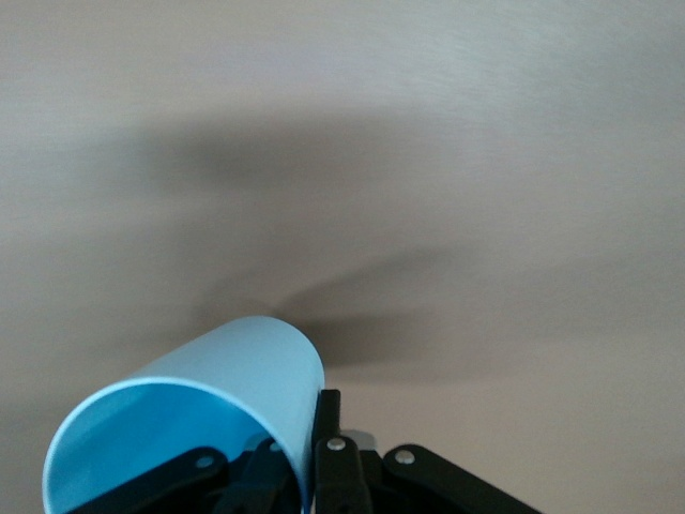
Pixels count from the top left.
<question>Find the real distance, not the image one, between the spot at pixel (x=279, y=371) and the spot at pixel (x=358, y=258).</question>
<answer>75 millimetres.</answer>
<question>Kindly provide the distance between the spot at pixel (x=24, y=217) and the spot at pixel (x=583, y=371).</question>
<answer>294 millimetres.</answer>
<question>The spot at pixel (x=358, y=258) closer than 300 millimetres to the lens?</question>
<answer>Yes.</answer>
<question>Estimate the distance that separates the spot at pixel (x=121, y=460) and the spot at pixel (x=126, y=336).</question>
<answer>88 millimetres.</answer>
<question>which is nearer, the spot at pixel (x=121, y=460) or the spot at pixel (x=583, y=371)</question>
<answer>The spot at pixel (x=121, y=460).</answer>
